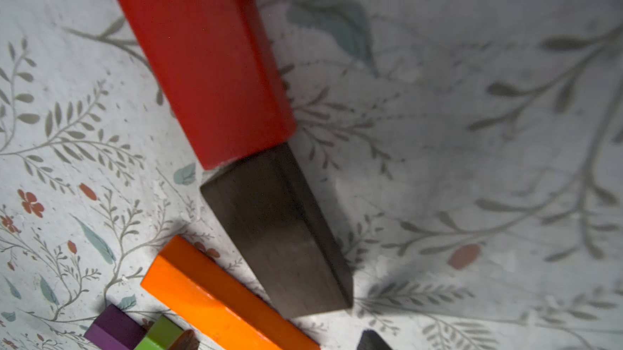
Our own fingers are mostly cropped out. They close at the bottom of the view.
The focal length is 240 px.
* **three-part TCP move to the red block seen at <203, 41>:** left by 0.02 m; up by 0.10 m; forward by 0.00 m
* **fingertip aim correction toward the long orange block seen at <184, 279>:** left by 0.04 m; up by 0.02 m
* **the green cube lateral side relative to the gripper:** left
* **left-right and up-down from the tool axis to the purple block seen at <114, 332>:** left by 0.11 m; down by 0.05 m
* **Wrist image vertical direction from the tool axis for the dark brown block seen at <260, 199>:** up
